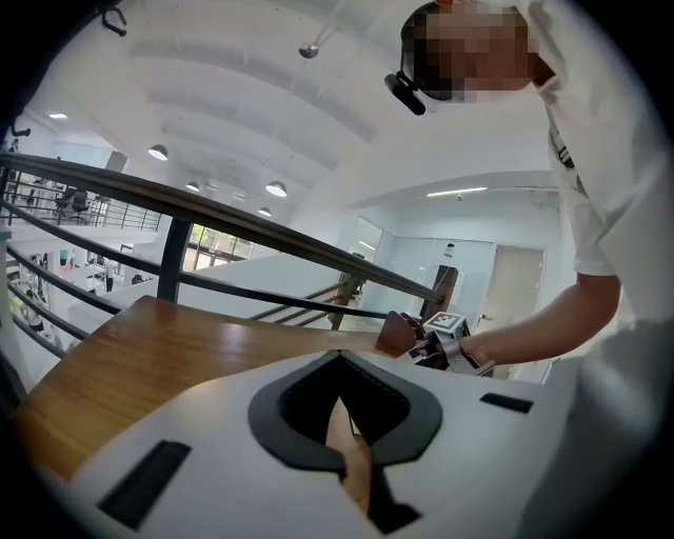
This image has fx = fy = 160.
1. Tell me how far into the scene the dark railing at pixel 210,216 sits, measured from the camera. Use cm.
35.9 cm
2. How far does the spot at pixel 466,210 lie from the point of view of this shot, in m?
2.747 m
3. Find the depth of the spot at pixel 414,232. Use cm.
379.5 cm
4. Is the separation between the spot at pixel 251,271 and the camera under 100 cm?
no
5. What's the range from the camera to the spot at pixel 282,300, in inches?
20.7 in
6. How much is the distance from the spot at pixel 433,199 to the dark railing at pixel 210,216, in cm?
439.5 cm
